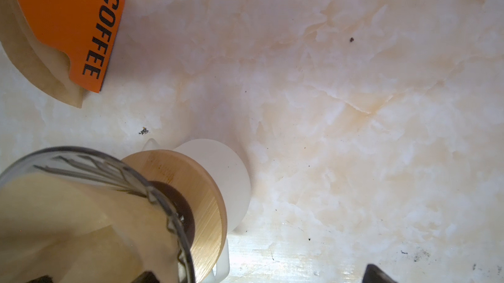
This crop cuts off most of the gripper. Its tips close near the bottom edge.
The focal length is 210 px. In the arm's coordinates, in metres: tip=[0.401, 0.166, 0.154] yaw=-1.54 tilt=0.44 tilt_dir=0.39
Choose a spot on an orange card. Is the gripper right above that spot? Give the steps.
Orange card: at (72, 14)
Spot straight below the gripper: (278, 200)
Gap right in the image ≈ -0.184 m
Gap up in the image ≈ 0.169 m
Image right, in the arm's axes = (cos(yaw), sin(yaw)) = (cos(-1.54), sin(-1.54)) = (0.031, -1.000)
Image up, in the arm's axes = (-sin(yaw), cos(yaw)) = (1.000, 0.031)
Move = gap right × image right + gap up × image up = -0.184 × (0.031, -1.000) + 0.169 × (1.000, 0.031) = (0.163, 0.189) m
Target = tip + move = (0.401, 0.166) + (0.163, 0.189) = (0.564, 0.355) m
Distance to move = √(0.163² + 0.189²) = 0.250 m
Lined up (within 0.02 m)? 0.250 ≥ 0.02, so no
